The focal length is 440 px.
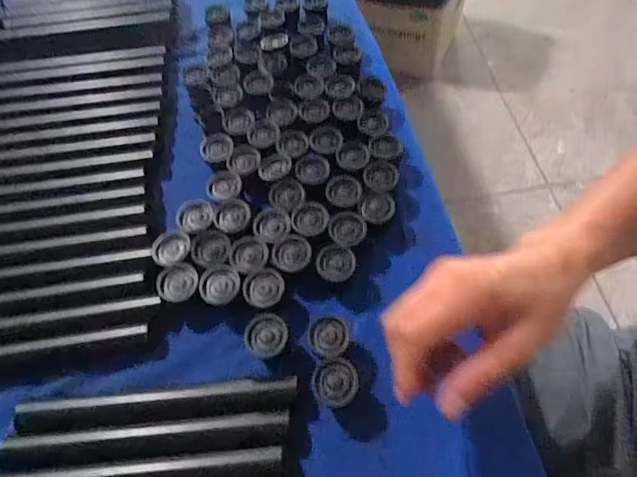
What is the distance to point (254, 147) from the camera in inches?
18.32

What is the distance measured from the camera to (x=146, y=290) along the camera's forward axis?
410 millimetres

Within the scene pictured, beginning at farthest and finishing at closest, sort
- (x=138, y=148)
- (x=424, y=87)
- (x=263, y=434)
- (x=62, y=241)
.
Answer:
(x=424, y=87)
(x=138, y=148)
(x=62, y=241)
(x=263, y=434)

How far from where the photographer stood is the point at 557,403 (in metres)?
0.41

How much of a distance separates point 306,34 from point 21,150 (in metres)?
0.35

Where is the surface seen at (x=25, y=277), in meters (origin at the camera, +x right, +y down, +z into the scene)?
(-0.270, 0.036, 0.426)

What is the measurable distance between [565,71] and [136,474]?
166.8 centimetres

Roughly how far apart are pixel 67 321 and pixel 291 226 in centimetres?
21.1

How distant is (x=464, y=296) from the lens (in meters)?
0.25

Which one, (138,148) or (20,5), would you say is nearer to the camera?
(138,148)

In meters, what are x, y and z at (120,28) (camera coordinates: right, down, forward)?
(-0.258, -0.277, 0.589)

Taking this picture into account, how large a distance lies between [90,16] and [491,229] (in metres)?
1.00

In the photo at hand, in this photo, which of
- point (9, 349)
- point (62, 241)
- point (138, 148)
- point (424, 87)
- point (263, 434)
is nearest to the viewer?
point (263, 434)

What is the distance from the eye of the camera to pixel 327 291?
40.8 cm

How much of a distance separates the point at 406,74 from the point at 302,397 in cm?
131.3

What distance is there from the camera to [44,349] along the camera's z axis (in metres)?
0.39

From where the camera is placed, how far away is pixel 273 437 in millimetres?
337

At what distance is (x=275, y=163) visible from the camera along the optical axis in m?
0.45

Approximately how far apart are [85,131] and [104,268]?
0.19 meters

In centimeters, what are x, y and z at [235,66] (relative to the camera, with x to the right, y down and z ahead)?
(-9.7, -20.4, 52.4)

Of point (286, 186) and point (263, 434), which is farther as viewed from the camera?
point (286, 186)

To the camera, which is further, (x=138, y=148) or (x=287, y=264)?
(x=138, y=148)

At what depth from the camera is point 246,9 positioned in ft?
1.91
